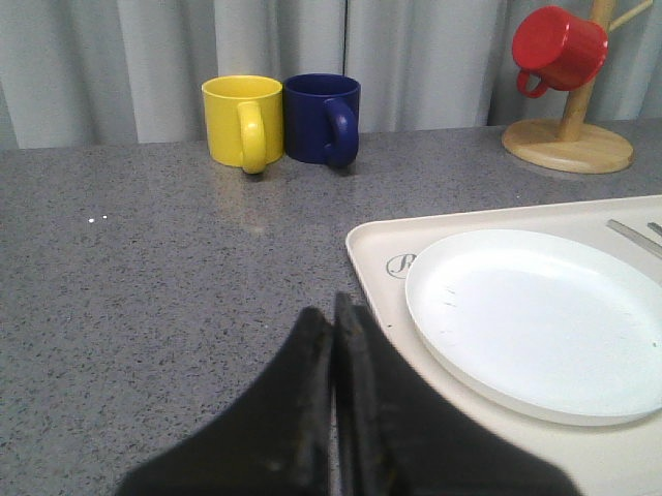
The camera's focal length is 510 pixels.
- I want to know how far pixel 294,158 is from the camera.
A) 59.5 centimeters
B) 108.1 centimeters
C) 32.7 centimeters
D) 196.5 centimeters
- A
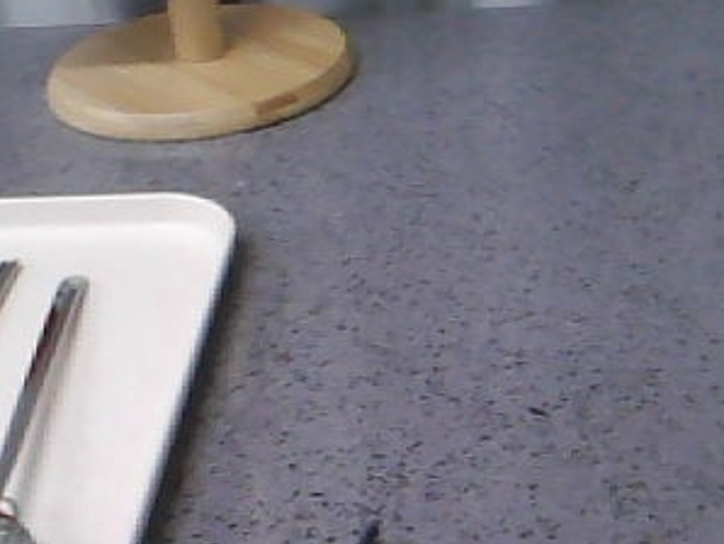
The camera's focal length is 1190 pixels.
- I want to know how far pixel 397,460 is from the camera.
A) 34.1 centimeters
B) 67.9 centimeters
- A
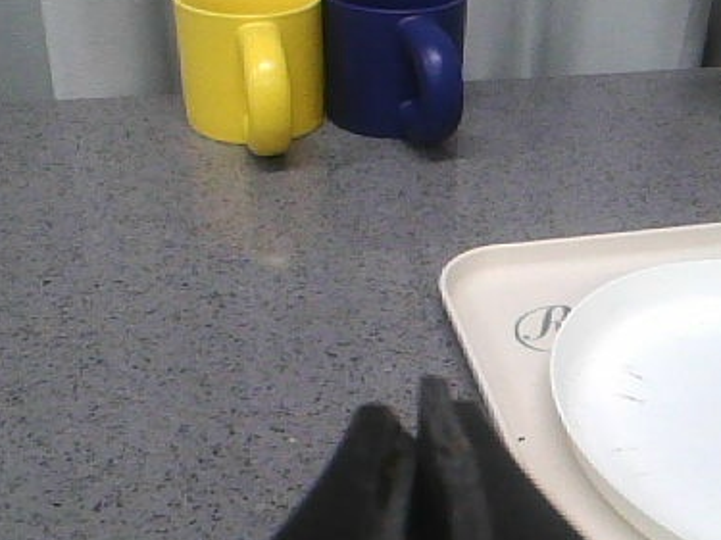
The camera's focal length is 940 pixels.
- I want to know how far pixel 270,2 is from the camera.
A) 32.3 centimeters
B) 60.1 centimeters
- B
